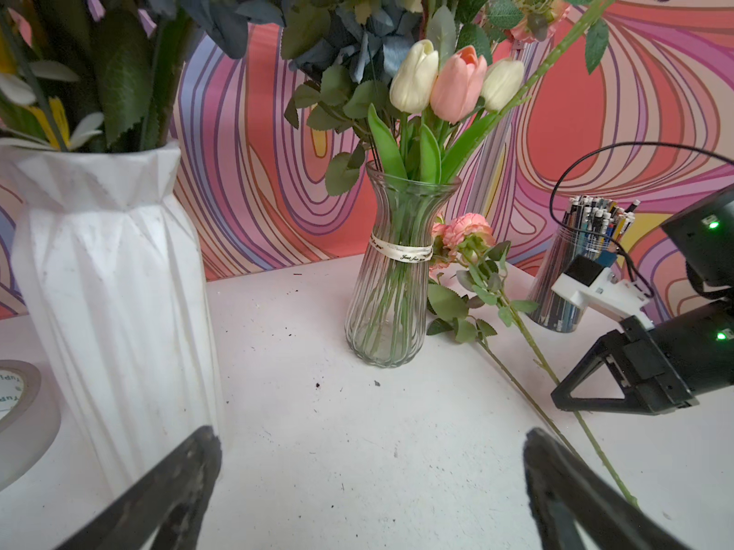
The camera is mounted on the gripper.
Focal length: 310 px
[request] To grab the cream ribbon near [411, 255], do I steer left or right?
[reply] To line up with the cream ribbon near [411, 255], the gripper must shift right.
[request] To grab the small pink bloom near [457, 88], do I steer left or right?
[reply] To line up with the small pink bloom near [457, 88], the gripper must shift right.
[request] To grab the tall white faceted vase near [108, 272], do I steer left or right?
[reply] To line up with the tall white faceted vase near [108, 272], the gripper must shift left.
[request] How far is the cream ribbon near [411, 255] in front of your fingers, counting only the direction they point?
[reply] In the pointing direction, the distance still to close between the jaws and the cream ribbon near [411, 255] is 22.9 cm.
